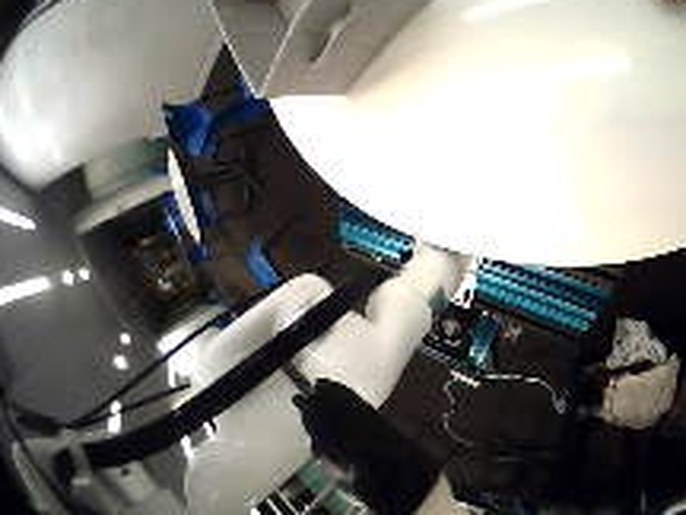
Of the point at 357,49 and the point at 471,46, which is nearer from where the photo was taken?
the point at 471,46

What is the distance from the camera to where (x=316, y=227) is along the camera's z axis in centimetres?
218.8

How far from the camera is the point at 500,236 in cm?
28.8

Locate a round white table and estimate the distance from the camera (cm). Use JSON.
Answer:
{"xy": [557, 151], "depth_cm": 18.8}

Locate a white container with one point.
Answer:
(312,1)

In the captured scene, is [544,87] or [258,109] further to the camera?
[258,109]

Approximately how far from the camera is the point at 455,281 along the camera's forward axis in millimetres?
352

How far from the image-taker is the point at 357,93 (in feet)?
1.166

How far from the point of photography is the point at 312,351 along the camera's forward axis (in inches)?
10.08

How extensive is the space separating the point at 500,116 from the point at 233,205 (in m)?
3.808

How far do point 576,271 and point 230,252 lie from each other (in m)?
5.326

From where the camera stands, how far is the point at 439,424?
2164 mm

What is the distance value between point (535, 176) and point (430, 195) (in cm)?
15.6

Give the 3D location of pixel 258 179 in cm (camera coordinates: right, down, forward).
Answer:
(-97.3, -86.7, 263.4)

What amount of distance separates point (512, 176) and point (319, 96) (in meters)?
0.377

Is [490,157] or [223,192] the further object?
[223,192]

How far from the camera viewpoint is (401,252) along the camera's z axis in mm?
519

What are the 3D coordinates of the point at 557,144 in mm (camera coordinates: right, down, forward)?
(236, -132, 185)

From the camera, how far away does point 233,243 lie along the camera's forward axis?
433.5 centimetres
